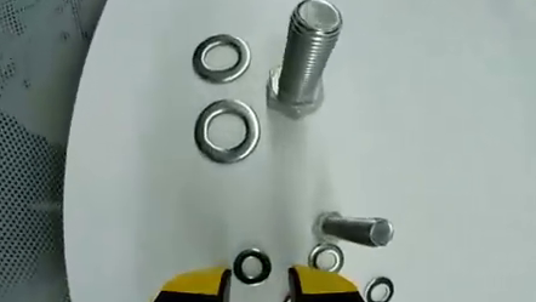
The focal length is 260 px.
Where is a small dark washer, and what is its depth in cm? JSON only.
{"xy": [252, 266], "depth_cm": 12.7}
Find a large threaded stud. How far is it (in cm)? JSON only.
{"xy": [306, 56], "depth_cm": 9.6}
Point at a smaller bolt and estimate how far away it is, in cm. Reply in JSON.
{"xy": [355, 228], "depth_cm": 8.2}
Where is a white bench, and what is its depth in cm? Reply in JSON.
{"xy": [449, 57], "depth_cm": 15.4}
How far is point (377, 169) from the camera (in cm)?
13.6
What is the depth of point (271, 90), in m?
0.142
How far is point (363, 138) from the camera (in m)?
0.140
